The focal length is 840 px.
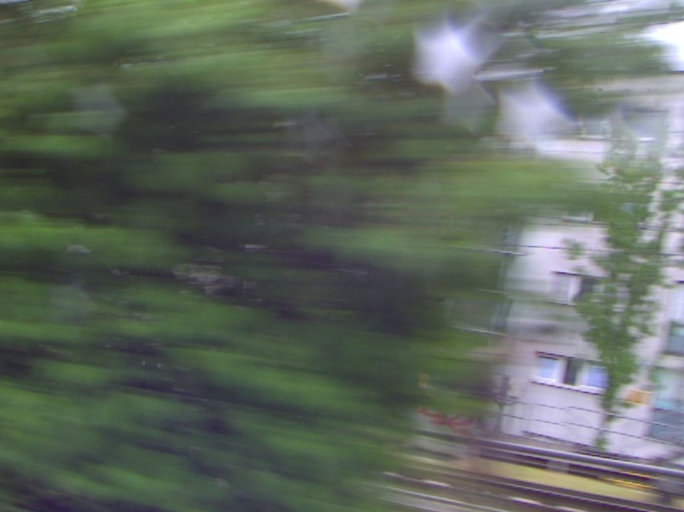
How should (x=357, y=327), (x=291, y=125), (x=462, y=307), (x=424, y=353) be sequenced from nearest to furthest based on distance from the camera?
(x=291, y=125)
(x=357, y=327)
(x=462, y=307)
(x=424, y=353)

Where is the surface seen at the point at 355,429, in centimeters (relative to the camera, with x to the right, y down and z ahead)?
(5, 69, 342)

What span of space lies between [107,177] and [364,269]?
1178 mm

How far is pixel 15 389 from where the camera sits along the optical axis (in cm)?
410

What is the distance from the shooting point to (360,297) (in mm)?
3282

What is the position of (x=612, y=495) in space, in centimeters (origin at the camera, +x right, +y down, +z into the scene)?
(410, 353, 1296)

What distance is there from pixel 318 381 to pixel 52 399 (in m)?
1.25

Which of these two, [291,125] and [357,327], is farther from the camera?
[357,327]

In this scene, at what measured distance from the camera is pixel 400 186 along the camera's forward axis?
3.24 meters

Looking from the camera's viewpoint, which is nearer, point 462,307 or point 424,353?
point 462,307

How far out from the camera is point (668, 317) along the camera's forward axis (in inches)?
1106

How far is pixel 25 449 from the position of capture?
3490 millimetres

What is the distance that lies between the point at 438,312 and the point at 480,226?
663mm

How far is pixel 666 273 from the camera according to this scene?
28.3 m

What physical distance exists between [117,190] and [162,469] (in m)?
1.29

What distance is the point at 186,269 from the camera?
11.9ft

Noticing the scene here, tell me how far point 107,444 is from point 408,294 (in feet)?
4.69

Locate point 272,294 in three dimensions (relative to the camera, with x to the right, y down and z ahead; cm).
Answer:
(-29, 16, 348)

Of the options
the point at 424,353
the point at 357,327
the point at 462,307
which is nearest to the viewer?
the point at 357,327

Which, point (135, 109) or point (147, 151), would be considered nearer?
point (135, 109)

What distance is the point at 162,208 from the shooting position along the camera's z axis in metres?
3.40

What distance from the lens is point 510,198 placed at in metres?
2.57

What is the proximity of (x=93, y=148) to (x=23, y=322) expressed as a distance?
807 mm
